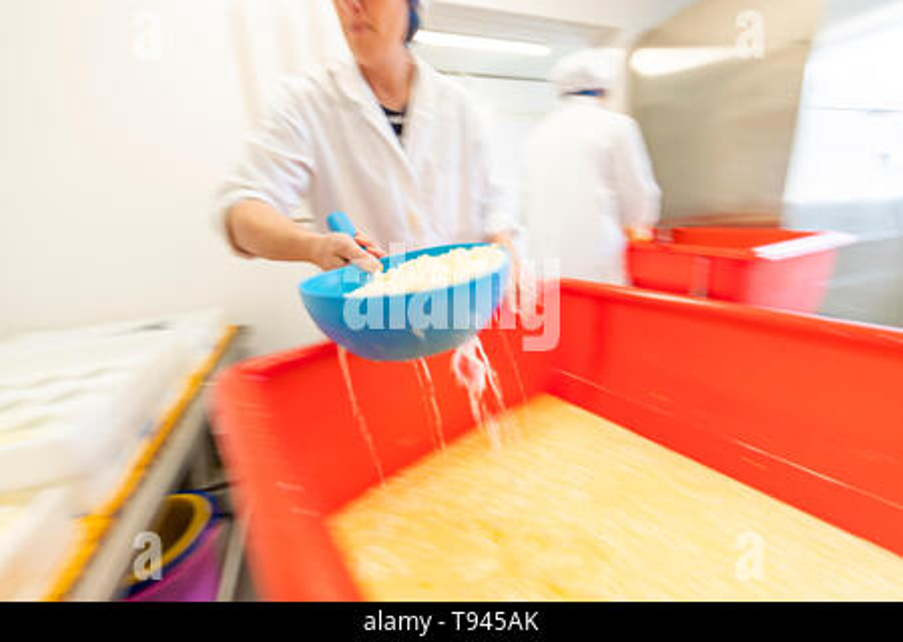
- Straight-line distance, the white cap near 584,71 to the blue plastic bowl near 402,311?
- 142 centimetres
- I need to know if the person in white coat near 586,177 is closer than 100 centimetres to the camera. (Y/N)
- N
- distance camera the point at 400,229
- 111 centimetres
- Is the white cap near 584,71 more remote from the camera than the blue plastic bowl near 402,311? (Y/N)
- Y
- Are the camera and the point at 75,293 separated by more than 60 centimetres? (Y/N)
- Y
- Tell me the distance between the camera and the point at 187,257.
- 158 centimetres
